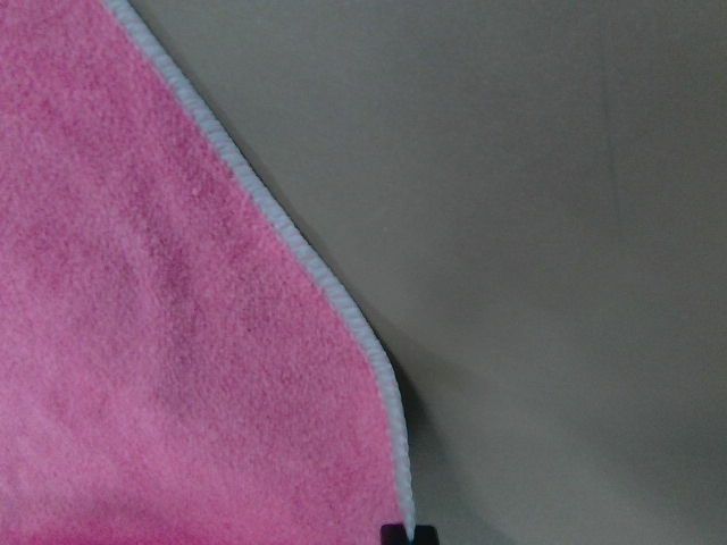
the spot at pixel (x=609, y=510) vs the spot at pixel (x=207, y=329), which is further away spot at pixel (x=207, y=329)
Which of the spot at pixel (x=140, y=386) and the spot at pixel (x=699, y=328) is at the front, depth-wise? spot at pixel (x=699, y=328)
the depth at the spot at pixel (x=425, y=323)? Report lengths in millimetres. 168
How far away from the viewer does the spot at pixel (x=690, y=261) sit? Report lengths in millimetres. 139
The spot at pixel (x=662, y=107) closer than 90 mm to the lens? (Y/N) N.
